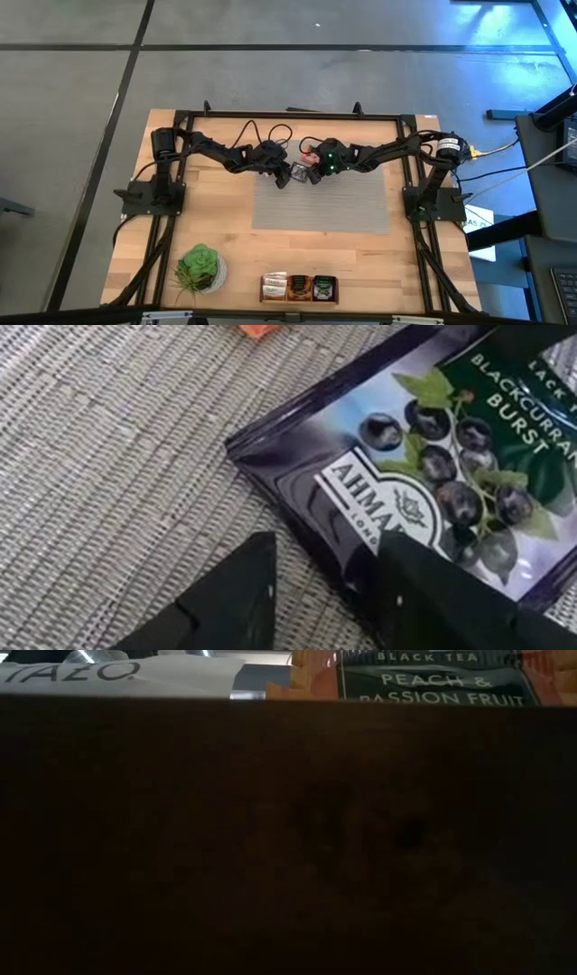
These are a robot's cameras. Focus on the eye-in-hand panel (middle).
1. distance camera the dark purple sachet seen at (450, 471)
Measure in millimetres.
about 131 mm
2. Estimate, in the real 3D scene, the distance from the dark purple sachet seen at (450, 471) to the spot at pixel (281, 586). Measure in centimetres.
about 4.5 cm
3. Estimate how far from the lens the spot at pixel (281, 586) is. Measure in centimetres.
about 12.2 cm
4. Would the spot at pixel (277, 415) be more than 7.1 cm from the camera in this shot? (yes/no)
yes
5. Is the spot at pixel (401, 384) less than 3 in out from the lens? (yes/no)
no
